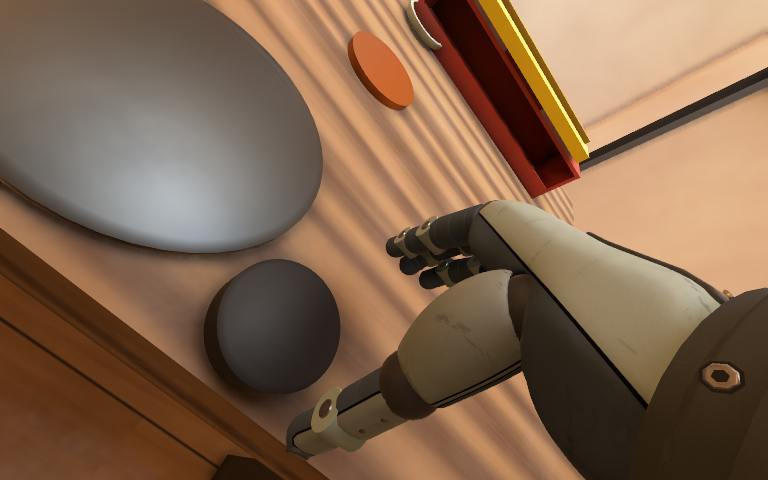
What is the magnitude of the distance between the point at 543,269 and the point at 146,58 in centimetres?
21.5

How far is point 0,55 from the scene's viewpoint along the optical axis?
13.3 centimetres

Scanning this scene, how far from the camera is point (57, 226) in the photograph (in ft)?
0.441

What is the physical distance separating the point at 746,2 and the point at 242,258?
6.572 feet

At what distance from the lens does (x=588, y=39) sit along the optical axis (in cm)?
148.1

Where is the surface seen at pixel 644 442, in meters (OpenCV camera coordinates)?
(0.035, 0.027, 0.044)

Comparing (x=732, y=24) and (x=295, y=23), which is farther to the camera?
(x=732, y=24)

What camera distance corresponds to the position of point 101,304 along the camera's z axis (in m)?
0.135

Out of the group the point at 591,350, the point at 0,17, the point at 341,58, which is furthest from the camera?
the point at 341,58

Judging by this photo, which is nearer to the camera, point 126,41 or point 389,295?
point 126,41

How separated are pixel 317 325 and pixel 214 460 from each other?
2.788ft

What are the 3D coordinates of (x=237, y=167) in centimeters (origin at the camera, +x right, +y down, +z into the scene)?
(-8.3, -4.1, 19.0)

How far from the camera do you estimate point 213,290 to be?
0.167 meters

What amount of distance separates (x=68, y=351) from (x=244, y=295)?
807mm

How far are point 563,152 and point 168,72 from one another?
1.730ft

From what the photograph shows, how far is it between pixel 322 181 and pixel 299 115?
49mm

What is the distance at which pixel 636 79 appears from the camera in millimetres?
1503

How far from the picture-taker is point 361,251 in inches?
9.80

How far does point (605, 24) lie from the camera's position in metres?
1.431

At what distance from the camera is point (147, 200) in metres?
0.151

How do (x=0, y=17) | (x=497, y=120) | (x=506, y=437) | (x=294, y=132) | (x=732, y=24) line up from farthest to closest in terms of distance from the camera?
(x=732, y=24) > (x=497, y=120) > (x=506, y=437) > (x=294, y=132) > (x=0, y=17)

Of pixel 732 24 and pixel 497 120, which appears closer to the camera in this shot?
pixel 497 120

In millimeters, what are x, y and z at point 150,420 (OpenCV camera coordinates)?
(-510, 394, 729)
